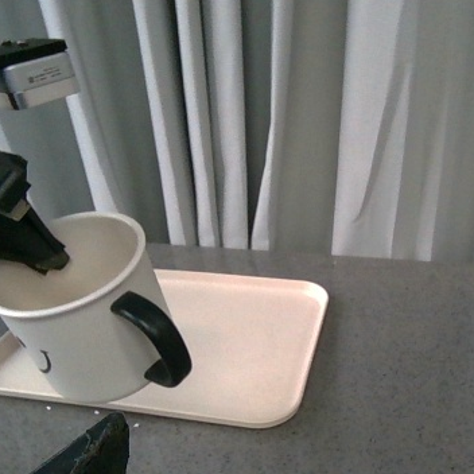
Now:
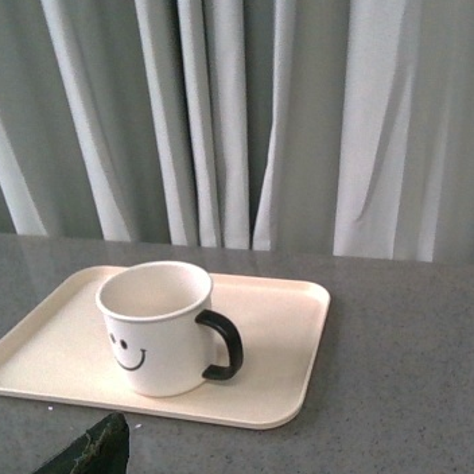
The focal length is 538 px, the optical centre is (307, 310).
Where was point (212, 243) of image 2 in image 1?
[210, 242]
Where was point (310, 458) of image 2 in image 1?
[308, 457]
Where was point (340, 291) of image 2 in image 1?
[338, 290]
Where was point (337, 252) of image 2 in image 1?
[335, 251]
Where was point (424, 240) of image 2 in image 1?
[423, 239]
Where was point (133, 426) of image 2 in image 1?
[132, 425]
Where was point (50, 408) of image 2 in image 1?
[48, 408]
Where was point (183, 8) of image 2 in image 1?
[181, 8]
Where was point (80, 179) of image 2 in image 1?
[78, 179]
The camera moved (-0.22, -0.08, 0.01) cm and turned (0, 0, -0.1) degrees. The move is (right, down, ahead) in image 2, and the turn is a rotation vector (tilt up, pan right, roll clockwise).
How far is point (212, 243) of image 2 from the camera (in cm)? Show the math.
Same point in image 1: (210, 242)
Lens distortion: small
Without the rotation = (210, 242) rotated by (0, 0, 0.1) degrees = (210, 242)
Disparity in x = 210 - 212 = -2 px, too small to triangulate
Depth by eye ≈ 72.2 cm
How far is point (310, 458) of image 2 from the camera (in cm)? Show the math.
Same point in image 1: (308, 457)
Lens distortion: small
Without the rotation = (308, 457) rotated by (0, 0, 0.1) degrees = (308, 457)
Disparity in x = 308 - 310 = -2 px, too small to triangulate
Depth by eye ≈ 40.5 cm
